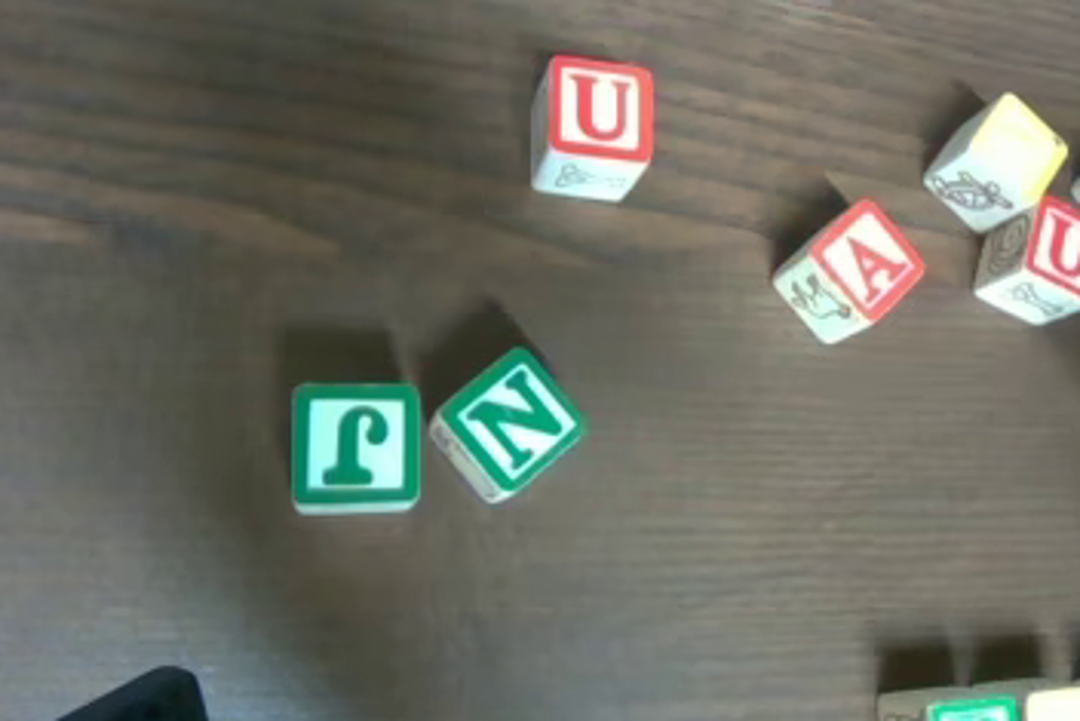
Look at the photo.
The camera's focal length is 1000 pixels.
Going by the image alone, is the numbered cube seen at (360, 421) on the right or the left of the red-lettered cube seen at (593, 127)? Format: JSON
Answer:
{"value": "left"}
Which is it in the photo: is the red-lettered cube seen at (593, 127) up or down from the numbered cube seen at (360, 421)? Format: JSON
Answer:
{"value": "up"}
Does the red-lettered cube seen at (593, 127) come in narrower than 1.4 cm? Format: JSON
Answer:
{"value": false}
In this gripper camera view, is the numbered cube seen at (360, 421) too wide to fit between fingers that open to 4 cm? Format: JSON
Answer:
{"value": false}
